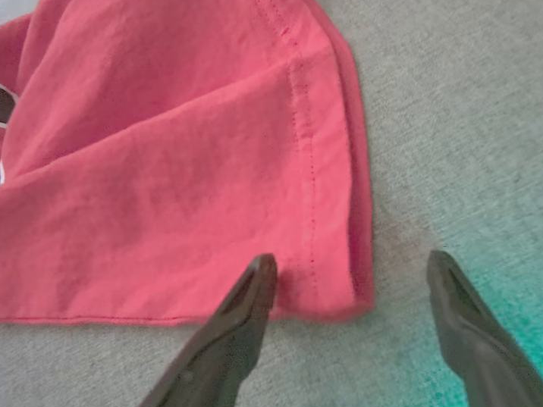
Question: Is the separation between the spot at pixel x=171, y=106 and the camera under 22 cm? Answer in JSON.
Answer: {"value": true}

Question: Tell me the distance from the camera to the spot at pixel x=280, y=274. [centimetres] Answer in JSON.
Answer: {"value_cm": 11.3}

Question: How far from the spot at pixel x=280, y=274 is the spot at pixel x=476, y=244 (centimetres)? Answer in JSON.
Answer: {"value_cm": 5.7}

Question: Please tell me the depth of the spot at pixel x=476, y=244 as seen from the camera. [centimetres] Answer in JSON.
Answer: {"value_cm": 9.2}

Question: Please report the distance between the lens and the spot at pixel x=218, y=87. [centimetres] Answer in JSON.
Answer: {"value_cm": 15.8}

